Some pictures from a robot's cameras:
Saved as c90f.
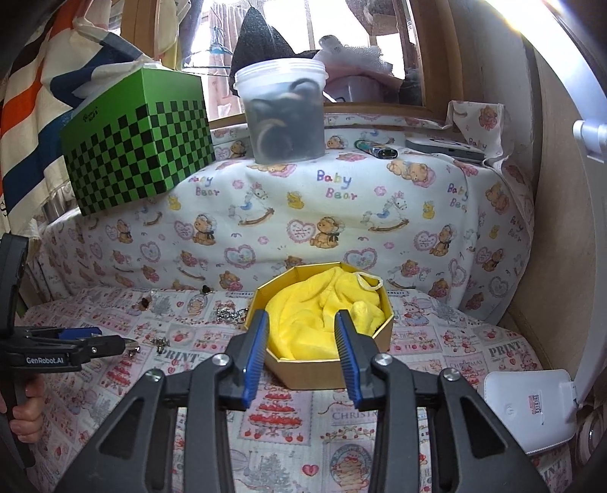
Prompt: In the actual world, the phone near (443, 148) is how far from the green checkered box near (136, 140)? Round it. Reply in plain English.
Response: Straight-line distance, the phone near (443, 148) to the green checkered box near (136, 140): 12 inches.

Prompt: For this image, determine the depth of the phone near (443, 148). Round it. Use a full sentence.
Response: The phone near (443, 148) lies at roughly 8 inches from the camera.

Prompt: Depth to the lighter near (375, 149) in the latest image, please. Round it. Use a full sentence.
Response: The estimated depth of the lighter near (375, 149) in the latest image from the camera is 8 inches.

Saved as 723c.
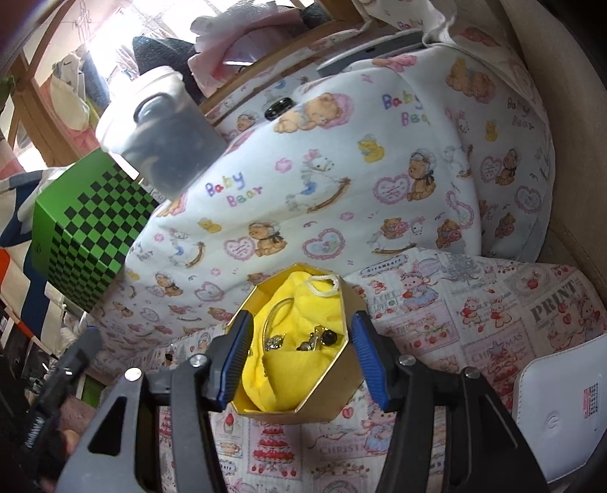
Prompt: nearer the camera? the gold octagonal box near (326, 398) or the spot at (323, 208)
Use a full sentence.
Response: Of the spot at (323, 208) and the gold octagonal box near (326, 398), the one nearer the lens is the gold octagonal box near (326, 398).

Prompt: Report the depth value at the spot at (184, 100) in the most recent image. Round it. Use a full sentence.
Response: Along the camera's viewing axis, the spot at (184, 100) in the most recent image is 6 inches out.

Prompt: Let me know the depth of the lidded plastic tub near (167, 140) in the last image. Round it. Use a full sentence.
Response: In camera coordinates, the lidded plastic tub near (167, 140) in the last image has a depth of 6 inches.

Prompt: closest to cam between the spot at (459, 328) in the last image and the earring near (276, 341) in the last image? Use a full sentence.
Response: Comparing how far the spot at (459, 328) in the last image and the earring near (276, 341) in the last image are from the camera, the nearer is the spot at (459, 328) in the last image.

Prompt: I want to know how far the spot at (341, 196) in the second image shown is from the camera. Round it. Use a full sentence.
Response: The distance between the camera and the spot at (341, 196) in the second image shown comes out to 6 inches.

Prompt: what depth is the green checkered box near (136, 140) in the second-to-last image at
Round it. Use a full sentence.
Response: The green checkered box near (136, 140) in the second-to-last image is at a depth of 6 inches.

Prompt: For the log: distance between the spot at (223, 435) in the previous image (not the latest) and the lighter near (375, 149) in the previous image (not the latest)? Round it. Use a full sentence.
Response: As the crow flies, the spot at (223, 435) in the previous image (not the latest) to the lighter near (375, 149) in the previous image (not the latest) is 10 inches.

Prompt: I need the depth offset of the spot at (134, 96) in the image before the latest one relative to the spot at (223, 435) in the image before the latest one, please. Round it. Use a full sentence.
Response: The depth gap between the spot at (223, 435) in the image before the latest one and the farther spot at (134, 96) in the image before the latest one is 3 inches.

